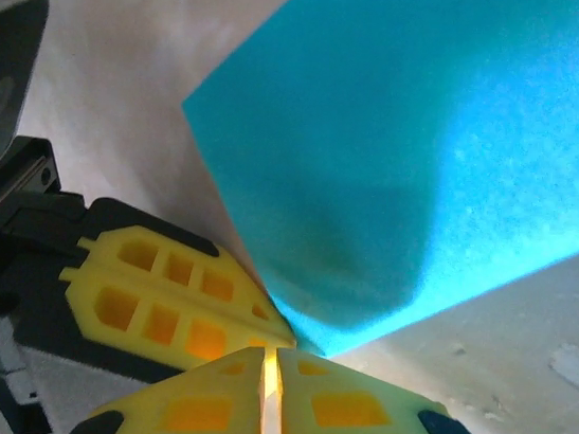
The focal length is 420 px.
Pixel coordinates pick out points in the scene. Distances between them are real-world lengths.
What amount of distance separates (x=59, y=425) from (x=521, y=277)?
0.107m

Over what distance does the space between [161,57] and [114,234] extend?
0.195 ft

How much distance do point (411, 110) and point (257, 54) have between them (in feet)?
0.142

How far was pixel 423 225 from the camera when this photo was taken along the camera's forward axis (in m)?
0.085

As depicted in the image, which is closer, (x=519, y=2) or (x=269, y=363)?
(x=519, y=2)

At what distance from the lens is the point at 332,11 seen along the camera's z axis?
8.5 cm

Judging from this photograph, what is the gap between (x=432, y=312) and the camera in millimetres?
89

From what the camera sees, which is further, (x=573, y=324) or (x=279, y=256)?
(x=279, y=256)

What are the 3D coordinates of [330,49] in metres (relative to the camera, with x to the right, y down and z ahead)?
(0.009, -0.035, 0.088)

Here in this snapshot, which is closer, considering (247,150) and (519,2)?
(519,2)

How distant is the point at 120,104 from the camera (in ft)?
0.518

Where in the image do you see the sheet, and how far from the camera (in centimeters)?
(429, 132), 7.8 centimeters

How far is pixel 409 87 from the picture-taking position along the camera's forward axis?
7.8cm

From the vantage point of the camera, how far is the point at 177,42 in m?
0.123

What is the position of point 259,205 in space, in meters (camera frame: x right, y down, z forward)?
(-0.008, -0.003, 0.117)

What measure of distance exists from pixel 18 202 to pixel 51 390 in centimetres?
4.9

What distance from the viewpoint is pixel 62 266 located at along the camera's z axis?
9.9 cm

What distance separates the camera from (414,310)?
0.303 feet
